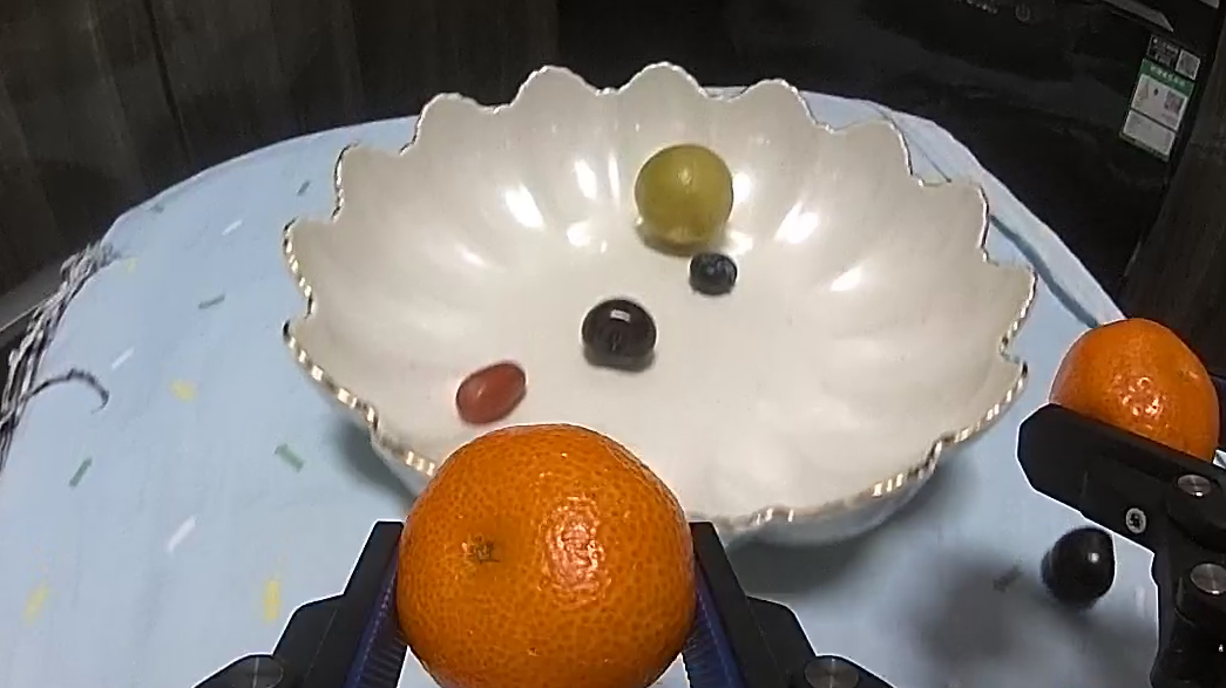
- the white scalloped bowl depth from viewpoint (cm): 27
- grip width for the yellow-green fruit at <683, 185> (cm): 5
- the blueberry at <710, 271> depth from viewpoint (cm): 31
- the yellow-green fruit at <683, 185> vs the dark cherry at <618, 334> farther: yellow-green fruit
